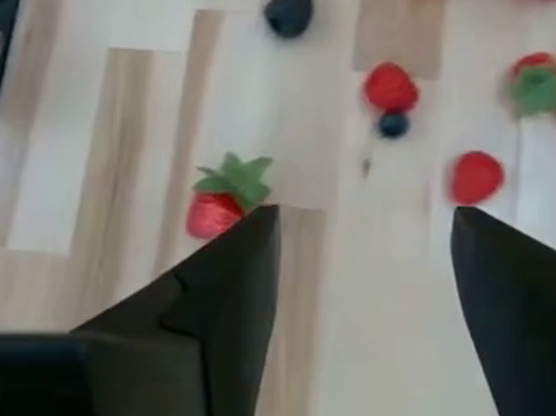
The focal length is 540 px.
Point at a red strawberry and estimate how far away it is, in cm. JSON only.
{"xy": [391, 90], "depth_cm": 26.0}
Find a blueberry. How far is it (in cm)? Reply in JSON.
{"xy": [394, 123], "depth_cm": 26.5}
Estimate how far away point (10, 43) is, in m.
0.282
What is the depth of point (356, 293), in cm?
25.8
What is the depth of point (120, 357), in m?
0.041
